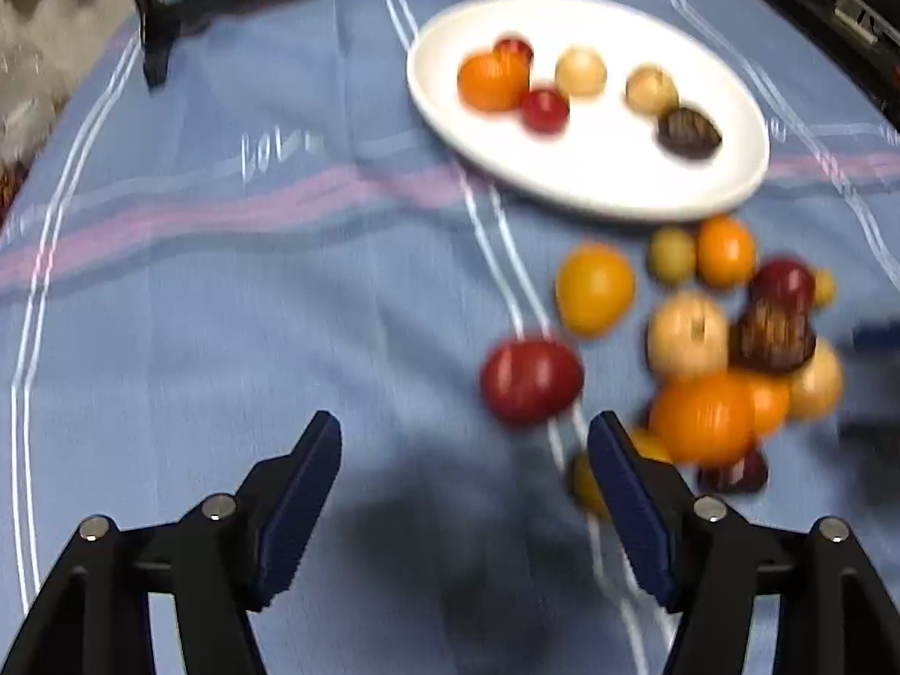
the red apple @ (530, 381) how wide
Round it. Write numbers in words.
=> Four centimetres.
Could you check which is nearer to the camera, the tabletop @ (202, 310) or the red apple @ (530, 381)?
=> The red apple.
